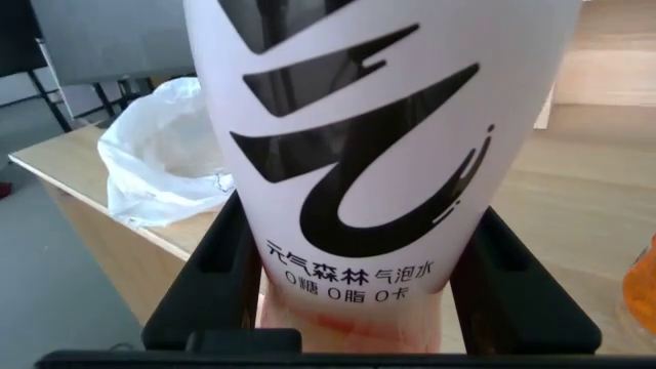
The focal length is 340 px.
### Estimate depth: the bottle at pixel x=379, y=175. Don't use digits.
six centimetres

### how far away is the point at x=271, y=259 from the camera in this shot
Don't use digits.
nine centimetres

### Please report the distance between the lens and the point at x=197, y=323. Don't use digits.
seven centimetres

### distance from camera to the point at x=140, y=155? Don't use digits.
fifty-one centimetres

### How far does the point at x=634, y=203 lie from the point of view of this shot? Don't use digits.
thirty-two centimetres

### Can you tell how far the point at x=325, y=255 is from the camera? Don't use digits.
seven centimetres

